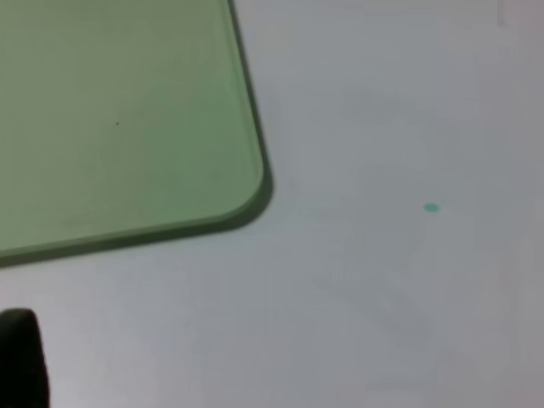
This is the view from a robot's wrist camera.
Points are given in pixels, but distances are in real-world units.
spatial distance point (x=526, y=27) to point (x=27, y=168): 307mm.
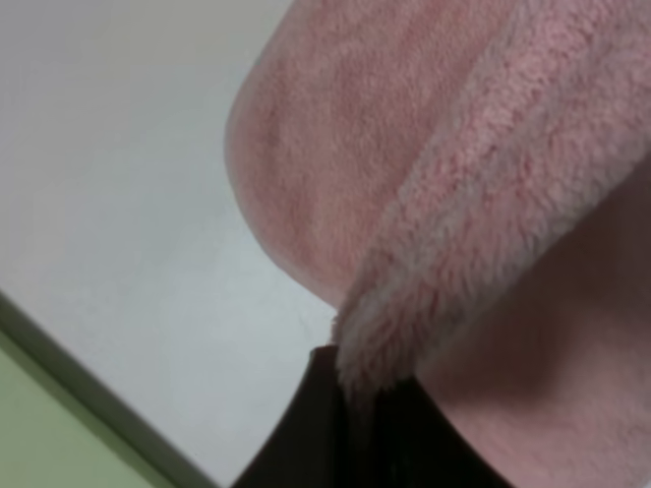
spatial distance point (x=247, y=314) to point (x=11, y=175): 111mm.
